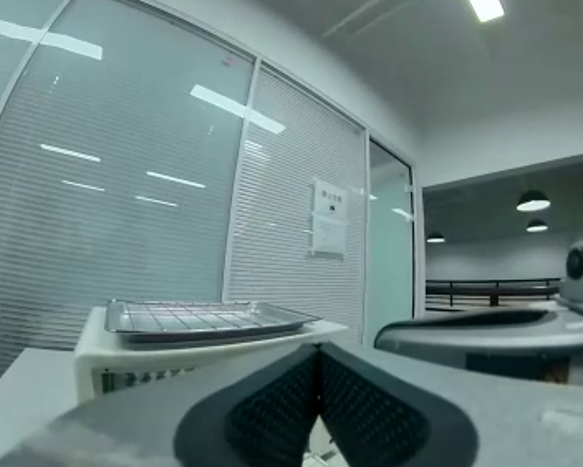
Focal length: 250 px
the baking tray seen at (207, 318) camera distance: 18 inches.
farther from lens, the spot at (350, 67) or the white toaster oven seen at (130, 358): The spot at (350, 67).
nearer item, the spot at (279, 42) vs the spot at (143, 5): The spot at (143, 5).
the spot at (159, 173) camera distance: 38 inches.
